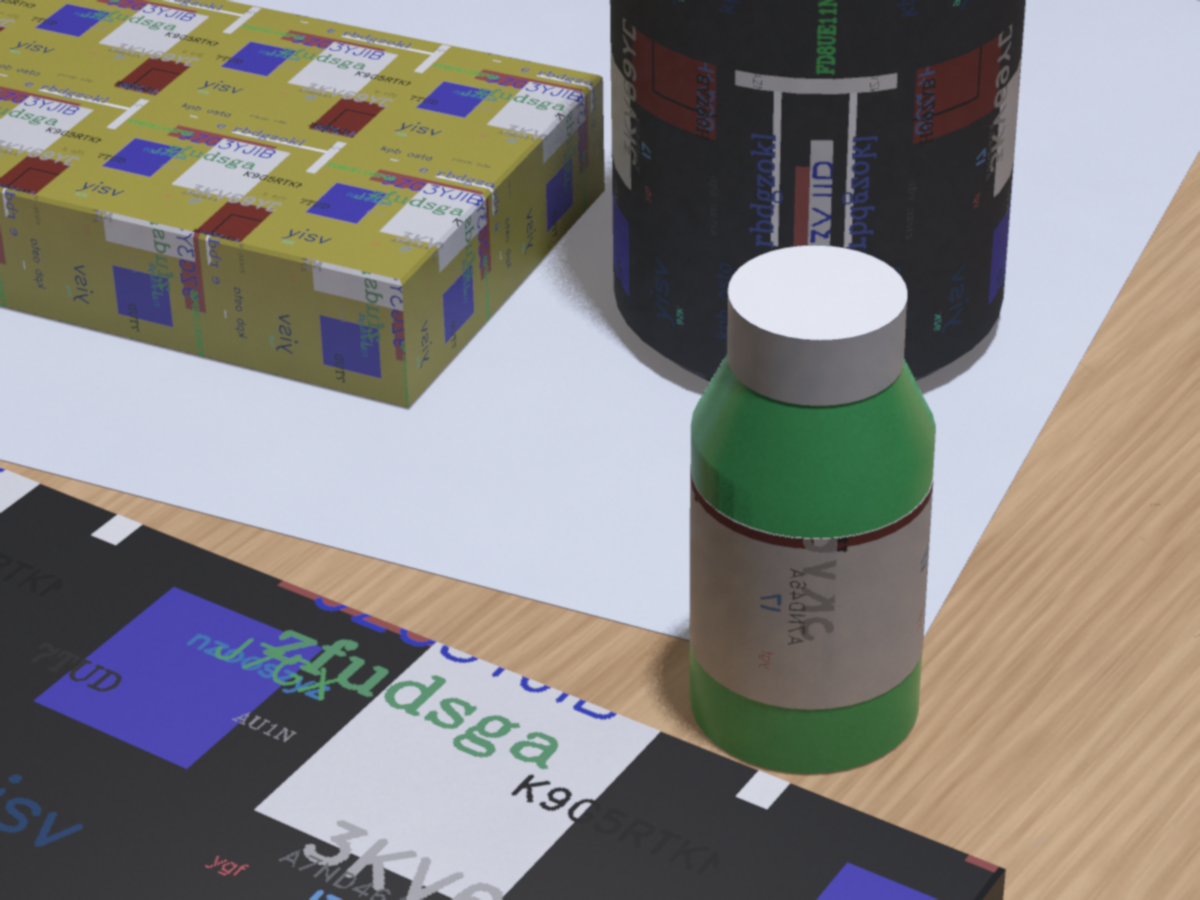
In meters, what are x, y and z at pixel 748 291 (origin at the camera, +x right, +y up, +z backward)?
(0.025, 0.027, -0.500)

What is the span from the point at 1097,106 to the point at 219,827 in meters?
0.371

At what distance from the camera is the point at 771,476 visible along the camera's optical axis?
0.499m

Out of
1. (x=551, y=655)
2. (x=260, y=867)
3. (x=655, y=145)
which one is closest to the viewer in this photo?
(x=260, y=867)

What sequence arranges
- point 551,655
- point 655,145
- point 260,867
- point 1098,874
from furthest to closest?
point 655,145 → point 551,655 → point 1098,874 → point 260,867

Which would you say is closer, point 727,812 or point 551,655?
point 727,812

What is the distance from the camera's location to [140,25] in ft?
2.331

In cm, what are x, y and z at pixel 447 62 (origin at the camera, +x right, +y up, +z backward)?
(-3.5, 9.0, -69.2)

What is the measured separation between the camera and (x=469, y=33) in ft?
2.541

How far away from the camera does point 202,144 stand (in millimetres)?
662

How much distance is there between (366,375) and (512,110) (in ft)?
0.263

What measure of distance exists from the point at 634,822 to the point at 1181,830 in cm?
12.2

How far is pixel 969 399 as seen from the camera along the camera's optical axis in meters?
0.631

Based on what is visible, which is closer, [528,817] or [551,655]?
[528,817]

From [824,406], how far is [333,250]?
16.2 centimetres

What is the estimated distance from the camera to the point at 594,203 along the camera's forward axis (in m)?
0.701

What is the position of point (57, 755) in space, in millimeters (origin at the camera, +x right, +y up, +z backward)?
(-84, -47, -460)

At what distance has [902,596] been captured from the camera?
0.518 m

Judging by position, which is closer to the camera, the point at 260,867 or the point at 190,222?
the point at 260,867

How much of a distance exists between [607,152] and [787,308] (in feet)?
0.763

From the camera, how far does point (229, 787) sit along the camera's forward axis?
453 millimetres

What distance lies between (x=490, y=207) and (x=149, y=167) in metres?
0.076

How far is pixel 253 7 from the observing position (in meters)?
0.717
